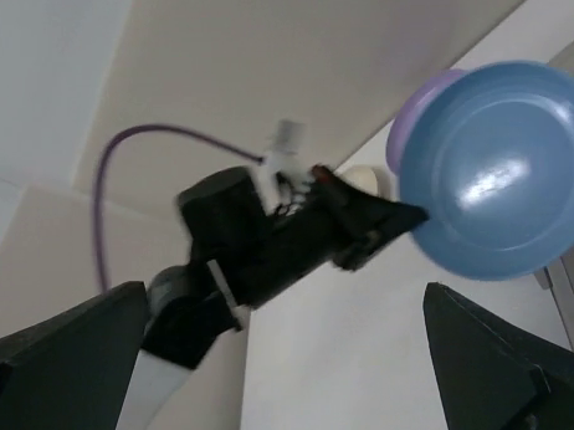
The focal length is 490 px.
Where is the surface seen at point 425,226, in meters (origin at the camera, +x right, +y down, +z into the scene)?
(0.142, 0.012, 0.494)

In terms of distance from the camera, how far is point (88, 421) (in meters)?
0.111

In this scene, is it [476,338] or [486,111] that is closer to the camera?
[476,338]

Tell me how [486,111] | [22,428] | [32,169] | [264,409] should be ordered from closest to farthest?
1. [22,428]
2. [486,111]
3. [264,409]
4. [32,169]

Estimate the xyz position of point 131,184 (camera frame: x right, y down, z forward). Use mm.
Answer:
(-361, -70, 1145)

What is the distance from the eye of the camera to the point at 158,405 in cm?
40.9

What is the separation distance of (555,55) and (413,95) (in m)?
0.297

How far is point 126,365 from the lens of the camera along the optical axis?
13.4 centimetres

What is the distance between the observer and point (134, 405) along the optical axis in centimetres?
40.3

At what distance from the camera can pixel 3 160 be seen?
3.626ft

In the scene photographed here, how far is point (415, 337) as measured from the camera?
0.674 m

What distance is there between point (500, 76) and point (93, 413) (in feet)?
1.424

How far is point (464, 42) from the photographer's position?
2.739 feet

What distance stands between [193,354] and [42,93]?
30.79 inches

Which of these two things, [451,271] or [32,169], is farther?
[32,169]

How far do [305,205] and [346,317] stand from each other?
42.0 cm

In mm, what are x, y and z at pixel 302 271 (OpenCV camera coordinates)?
(14, 51, 436)

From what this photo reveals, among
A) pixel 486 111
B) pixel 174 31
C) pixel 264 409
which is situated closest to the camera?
pixel 486 111

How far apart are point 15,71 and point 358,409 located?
862 mm

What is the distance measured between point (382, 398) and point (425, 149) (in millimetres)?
378

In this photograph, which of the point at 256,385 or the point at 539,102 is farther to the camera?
the point at 256,385

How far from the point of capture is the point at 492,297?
0.594 metres

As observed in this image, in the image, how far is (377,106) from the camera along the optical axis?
37.41 inches
